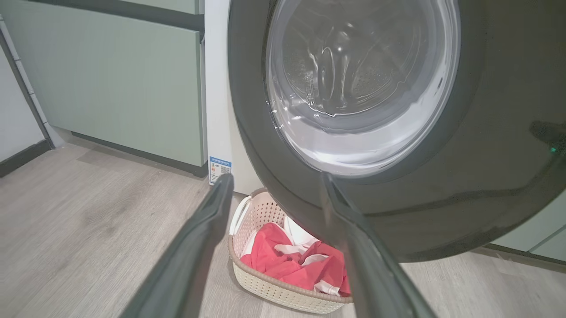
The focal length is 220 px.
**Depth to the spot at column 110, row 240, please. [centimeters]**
Roughly 55.7 cm.

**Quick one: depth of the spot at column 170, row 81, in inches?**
It's 21.0 in away.

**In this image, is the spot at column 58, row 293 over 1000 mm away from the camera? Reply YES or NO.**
NO

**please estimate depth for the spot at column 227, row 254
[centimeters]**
Maybe 58.0 cm.

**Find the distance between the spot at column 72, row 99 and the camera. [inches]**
25.0 in or so.

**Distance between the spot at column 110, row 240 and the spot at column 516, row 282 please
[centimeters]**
Around 124.9 cm.

